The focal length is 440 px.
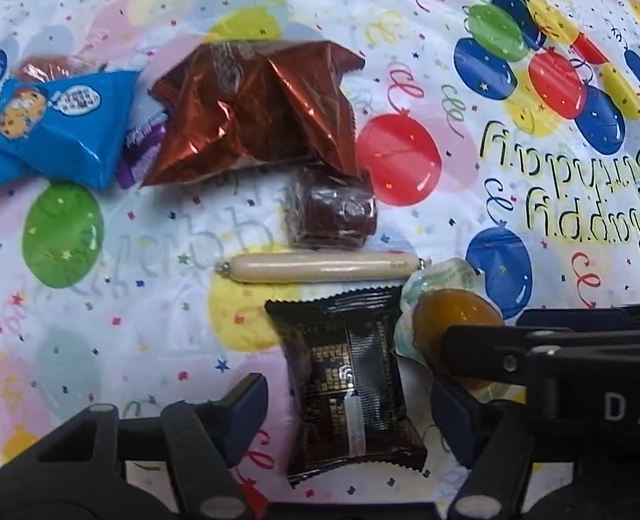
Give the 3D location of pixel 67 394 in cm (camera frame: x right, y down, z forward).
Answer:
(-11.3, 5.7, 16.1)

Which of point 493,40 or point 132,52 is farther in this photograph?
point 493,40

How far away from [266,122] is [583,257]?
17.9cm

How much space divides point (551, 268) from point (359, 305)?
0.109 metres

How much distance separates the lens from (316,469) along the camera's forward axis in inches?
6.12

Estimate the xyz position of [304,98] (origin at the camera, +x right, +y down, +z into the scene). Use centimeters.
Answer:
(-0.6, -6.0, 15.3)

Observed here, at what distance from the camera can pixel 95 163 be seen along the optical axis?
166 millimetres

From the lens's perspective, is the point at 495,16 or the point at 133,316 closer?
the point at 133,316

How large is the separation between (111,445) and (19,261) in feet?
0.473

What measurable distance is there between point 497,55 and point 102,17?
243 mm

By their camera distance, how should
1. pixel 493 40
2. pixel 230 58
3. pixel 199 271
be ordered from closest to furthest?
pixel 230 58 → pixel 199 271 → pixel 493 40

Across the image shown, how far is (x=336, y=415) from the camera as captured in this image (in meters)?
0.154

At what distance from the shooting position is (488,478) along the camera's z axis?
0.063 metres

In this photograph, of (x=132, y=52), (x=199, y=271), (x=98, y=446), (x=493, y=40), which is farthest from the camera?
(x=493, y=40)

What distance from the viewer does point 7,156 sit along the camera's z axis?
0.521 feet

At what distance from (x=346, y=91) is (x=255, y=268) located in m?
0.104

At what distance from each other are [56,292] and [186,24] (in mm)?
158

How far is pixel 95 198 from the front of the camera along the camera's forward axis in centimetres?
18.4

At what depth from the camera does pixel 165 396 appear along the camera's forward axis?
0.168 metres

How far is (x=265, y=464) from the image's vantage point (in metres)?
0.166

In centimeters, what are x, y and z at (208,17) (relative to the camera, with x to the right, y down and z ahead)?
(-6.6, -13.9, 21.5)

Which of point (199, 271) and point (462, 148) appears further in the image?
point (462, 148)

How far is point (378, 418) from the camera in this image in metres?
0.156
